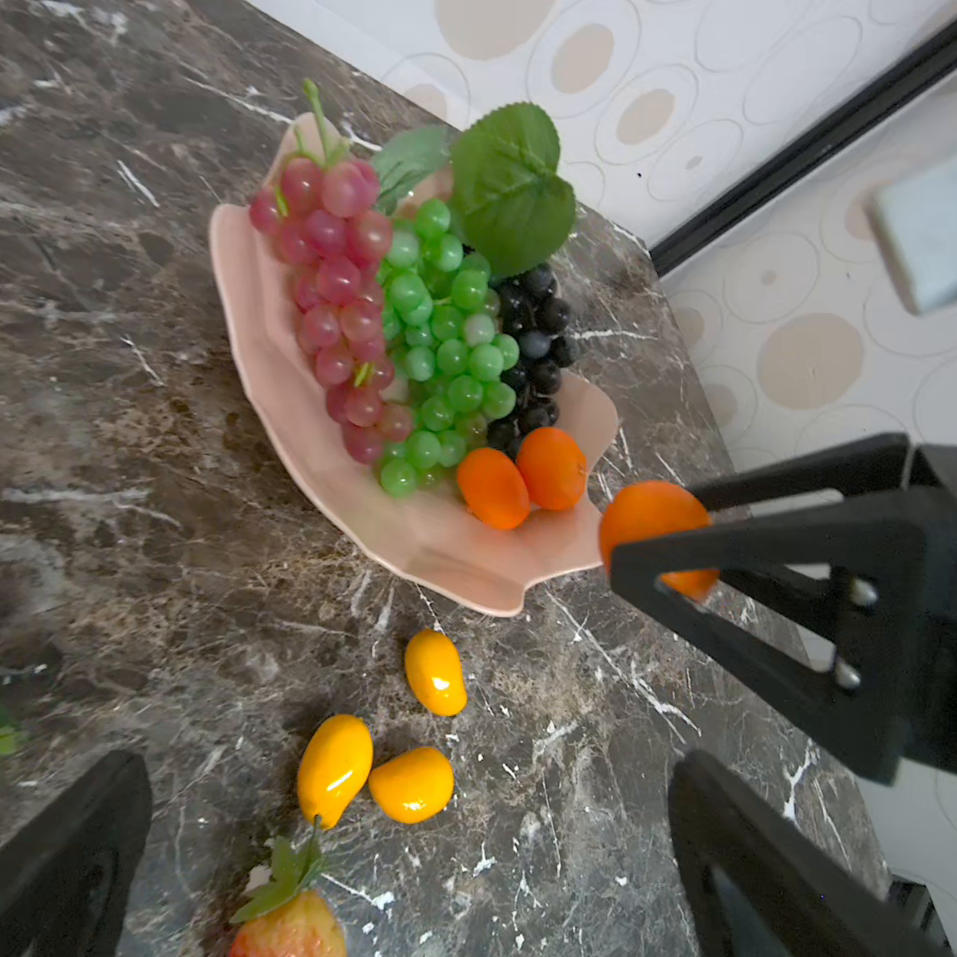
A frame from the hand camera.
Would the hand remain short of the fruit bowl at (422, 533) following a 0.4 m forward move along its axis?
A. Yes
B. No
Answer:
B
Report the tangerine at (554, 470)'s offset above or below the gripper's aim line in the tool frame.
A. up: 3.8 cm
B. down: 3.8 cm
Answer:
B
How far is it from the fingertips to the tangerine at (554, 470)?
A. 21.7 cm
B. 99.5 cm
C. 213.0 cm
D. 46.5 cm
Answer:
A
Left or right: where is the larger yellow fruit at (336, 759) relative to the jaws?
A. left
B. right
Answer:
A
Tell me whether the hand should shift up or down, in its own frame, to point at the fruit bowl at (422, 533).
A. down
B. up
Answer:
A
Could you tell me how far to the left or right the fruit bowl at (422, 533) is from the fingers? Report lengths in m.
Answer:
Right: 0.010 m.
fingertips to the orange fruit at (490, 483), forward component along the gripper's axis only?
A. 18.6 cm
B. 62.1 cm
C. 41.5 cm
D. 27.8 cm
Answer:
A
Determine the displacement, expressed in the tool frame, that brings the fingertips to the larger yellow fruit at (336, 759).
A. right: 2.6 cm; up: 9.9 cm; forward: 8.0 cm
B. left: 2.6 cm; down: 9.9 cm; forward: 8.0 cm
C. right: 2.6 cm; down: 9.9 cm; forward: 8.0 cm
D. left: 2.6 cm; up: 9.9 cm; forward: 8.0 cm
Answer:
B
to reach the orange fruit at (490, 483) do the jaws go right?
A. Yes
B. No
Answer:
A
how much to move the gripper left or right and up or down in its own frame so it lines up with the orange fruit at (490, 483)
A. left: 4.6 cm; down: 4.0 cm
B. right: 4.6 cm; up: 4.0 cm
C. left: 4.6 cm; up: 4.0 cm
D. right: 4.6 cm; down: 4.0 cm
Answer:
D
